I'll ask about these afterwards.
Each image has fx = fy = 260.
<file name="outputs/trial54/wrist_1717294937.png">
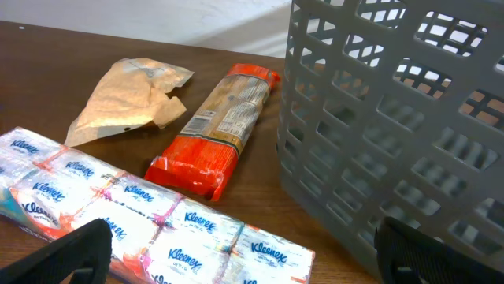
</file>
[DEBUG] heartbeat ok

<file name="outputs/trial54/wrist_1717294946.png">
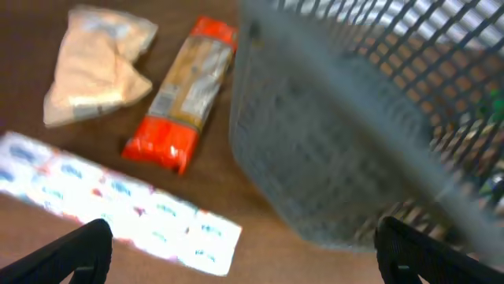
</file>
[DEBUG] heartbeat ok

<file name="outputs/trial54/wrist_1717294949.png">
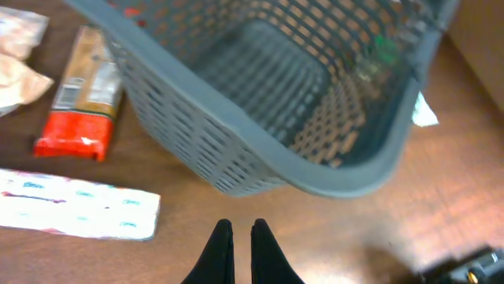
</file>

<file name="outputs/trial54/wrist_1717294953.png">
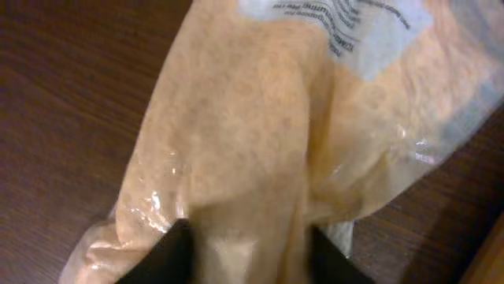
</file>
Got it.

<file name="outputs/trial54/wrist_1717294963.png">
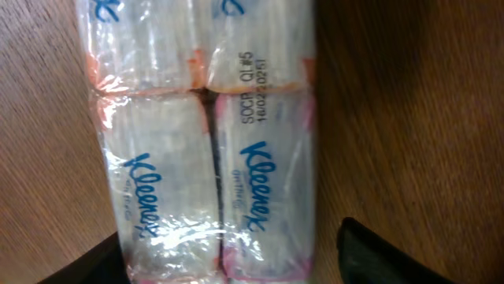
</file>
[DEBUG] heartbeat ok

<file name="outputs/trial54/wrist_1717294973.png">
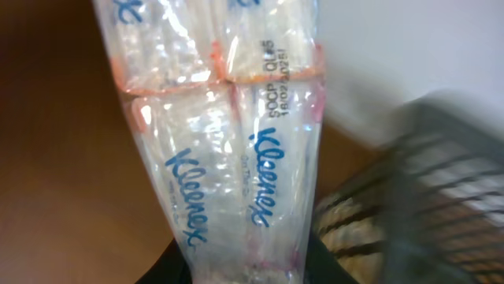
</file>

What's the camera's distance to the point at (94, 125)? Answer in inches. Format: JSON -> {"result_in": 17.0}
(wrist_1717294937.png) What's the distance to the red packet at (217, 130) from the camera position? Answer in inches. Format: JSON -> {"result_in": 12.8}
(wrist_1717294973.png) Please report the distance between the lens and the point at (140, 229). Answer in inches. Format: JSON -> {"result_in": 15.1}
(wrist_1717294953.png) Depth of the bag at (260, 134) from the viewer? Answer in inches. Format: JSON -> {"result_in": 3.8}
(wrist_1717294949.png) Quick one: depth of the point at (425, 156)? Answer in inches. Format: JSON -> {"result_in": 23.3}
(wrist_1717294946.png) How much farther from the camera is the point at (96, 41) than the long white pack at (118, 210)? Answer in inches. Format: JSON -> {"result_in": 5.5}
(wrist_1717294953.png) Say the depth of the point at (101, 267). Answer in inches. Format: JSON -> {"result_in": 4.3}
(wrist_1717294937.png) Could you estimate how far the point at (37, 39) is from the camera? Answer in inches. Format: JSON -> {"result_in": 19.7}
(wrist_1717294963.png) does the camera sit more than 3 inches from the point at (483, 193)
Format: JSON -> {"result": true}
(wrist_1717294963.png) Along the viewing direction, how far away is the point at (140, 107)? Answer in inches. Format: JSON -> {"result_in": 2.7}
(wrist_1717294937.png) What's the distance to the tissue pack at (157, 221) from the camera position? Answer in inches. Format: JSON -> {"result_in": 7.1}
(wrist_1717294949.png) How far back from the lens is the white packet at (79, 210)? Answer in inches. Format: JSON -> {"result_in": 11.4}
